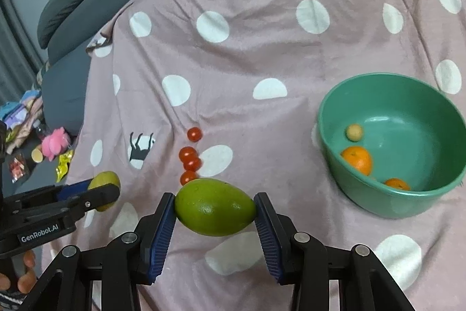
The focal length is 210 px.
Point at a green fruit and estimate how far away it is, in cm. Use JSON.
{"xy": [210, 207], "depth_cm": 10.4}
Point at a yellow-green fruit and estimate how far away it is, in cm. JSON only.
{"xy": [105, 177], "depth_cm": 19.3}
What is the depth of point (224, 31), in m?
0.380
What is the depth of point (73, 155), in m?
0.510
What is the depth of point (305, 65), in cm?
37.4
